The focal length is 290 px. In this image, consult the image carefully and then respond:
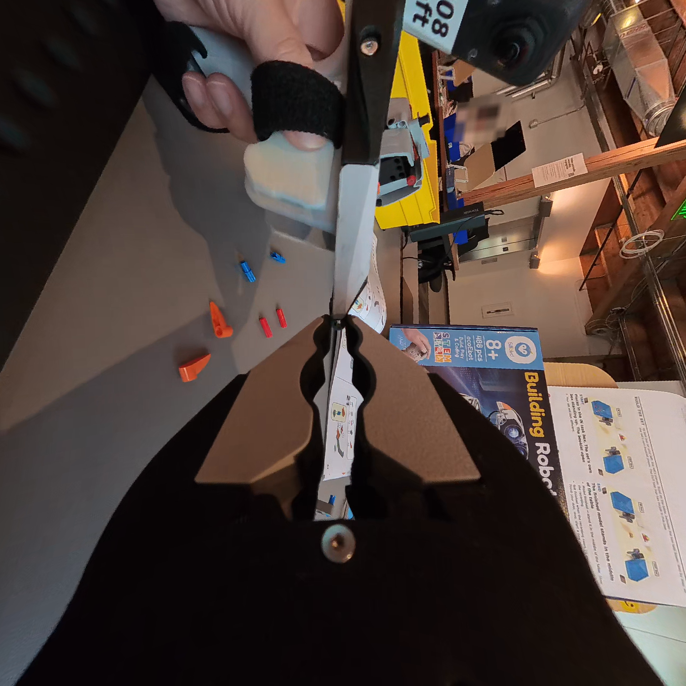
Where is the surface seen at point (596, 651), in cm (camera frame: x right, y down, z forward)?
(3.5, 4.2, 4.0)

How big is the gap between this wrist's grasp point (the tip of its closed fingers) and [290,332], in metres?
0.110

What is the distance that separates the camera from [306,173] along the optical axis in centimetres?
12.2

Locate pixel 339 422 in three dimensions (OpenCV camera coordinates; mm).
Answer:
(-3, 87, 318)

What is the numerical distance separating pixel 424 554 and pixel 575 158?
13.366 ft

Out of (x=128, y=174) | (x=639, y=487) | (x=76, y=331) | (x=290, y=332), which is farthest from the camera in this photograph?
(x=639, y=487)

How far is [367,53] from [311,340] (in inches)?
4.09

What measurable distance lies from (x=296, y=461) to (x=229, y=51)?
0.184m

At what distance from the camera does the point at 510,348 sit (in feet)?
1.408

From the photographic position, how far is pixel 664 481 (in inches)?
16.52

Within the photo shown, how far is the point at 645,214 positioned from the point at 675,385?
7.945 ft

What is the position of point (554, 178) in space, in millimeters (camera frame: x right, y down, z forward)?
(2144, -1666, 2920)

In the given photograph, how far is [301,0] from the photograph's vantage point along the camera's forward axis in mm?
115

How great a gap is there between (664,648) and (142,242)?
206.68 inches

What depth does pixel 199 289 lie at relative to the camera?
0.175m

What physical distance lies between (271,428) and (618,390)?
608 mm

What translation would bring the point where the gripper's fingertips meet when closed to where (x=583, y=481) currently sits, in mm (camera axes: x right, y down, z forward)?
(364, 222, 280)

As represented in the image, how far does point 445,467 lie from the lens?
0.219 ft

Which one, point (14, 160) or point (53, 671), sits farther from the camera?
point (14, 160)

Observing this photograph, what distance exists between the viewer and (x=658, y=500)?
16.31 inches

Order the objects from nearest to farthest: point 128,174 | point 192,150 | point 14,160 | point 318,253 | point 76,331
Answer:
1. point 14,160
2. point 76,331
3. point 128,174
4. point 192,150
5. point 318,253

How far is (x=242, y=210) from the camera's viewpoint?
0.214 m

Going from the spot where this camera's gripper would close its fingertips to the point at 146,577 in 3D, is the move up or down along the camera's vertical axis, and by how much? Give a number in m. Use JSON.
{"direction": "down", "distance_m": 0.051}

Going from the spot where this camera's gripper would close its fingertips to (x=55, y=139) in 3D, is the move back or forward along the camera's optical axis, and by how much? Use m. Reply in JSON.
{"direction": "back", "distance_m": 0.050}

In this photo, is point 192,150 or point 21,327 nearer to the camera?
point 21,327

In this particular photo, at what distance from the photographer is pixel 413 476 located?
0.213 feet

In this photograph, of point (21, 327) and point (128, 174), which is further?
point (128, 174)
